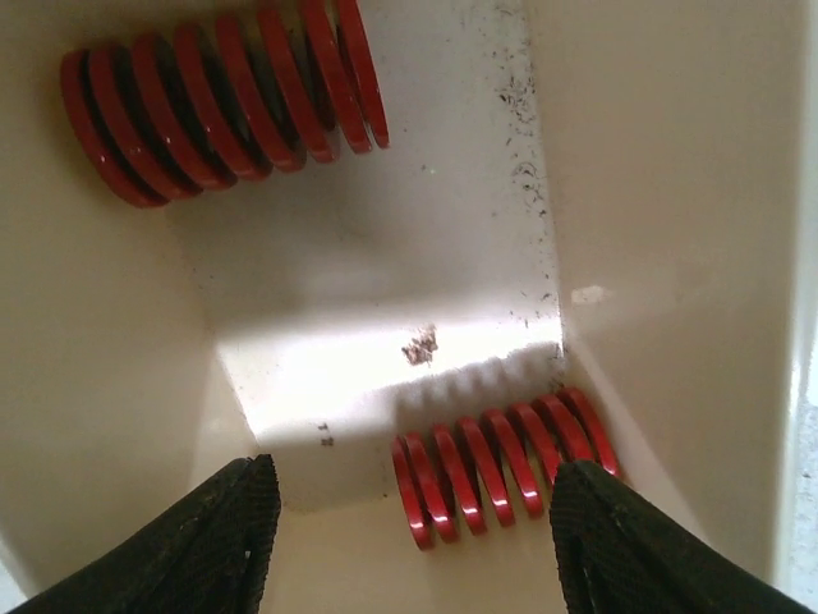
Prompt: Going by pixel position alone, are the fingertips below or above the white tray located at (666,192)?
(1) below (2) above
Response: 1

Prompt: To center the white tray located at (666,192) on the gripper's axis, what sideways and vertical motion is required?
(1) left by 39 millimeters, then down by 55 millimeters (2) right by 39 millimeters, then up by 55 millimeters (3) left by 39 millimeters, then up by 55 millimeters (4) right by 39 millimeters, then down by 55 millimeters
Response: 2

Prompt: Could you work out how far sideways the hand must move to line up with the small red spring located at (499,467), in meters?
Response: Right by 0.019 meters

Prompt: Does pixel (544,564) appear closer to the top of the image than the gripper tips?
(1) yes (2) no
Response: 2

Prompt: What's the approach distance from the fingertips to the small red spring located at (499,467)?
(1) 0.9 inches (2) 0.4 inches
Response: 1

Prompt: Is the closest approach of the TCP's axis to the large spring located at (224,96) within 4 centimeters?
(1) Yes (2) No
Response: 2

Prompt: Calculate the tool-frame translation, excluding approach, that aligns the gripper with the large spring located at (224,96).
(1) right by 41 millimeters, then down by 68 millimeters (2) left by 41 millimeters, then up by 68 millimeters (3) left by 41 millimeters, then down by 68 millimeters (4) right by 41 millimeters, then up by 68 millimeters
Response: 2

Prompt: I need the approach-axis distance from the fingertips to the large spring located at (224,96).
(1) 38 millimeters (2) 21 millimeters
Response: 1

